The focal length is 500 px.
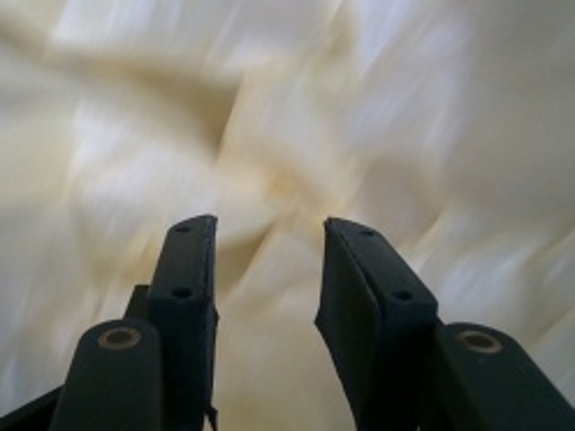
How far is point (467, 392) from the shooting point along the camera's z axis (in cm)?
6.2

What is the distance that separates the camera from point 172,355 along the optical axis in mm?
76

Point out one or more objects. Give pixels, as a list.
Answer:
- crinkly bag (86, 121)

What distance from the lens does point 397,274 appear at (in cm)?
8.6

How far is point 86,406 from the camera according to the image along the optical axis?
2.14 inches

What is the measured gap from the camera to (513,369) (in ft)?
0.221

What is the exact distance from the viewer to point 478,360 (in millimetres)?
69

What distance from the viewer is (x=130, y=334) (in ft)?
0.228
